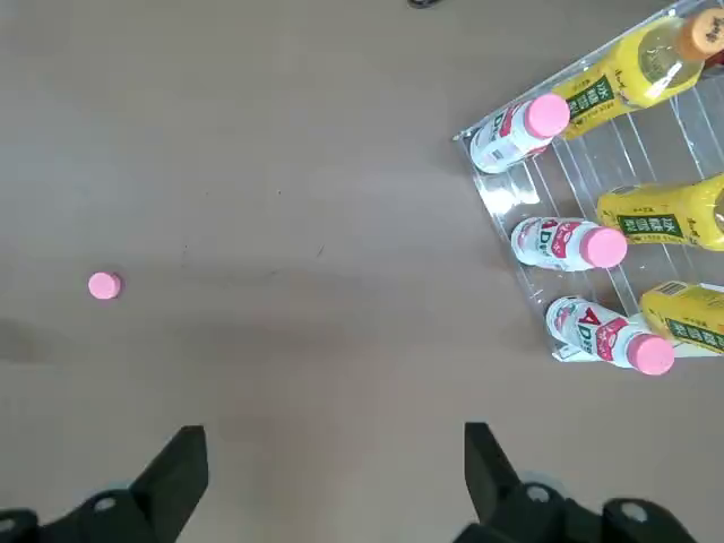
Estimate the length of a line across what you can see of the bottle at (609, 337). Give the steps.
Real size ≈ 5.1 cm
Edges: (601, 357), (619, 316)
Size in the image = √((619 - 601)² + (357 - 316)²) = 45 px
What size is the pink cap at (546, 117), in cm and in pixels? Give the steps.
Real size ≈ 3.9 cm
Edges: (537, 98), (556, 135)
Size in the image = √((556 - 537)² + (135 - 98)²) = 42 px
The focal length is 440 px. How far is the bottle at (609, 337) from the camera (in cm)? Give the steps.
Depth = focal length · real size / size in the image = 440 · 5.1 / 45 = 49.9 cm
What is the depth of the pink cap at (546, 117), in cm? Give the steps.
Depth = focal length · real size / size in the image = 440 · 3.9 / 42 = 40.9 cm
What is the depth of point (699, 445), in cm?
64.4
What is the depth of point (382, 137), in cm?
59.9
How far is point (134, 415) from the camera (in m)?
0.650
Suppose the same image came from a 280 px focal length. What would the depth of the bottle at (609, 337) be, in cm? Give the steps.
Depth = focal length · real size / size in the image = 280 · 5.1 / 45 = 31.7 cm
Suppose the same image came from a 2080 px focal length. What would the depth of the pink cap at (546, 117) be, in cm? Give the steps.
Depth = focal length · real size / size in the image = 2080 · 3.9 / 42 = 193.1 cm
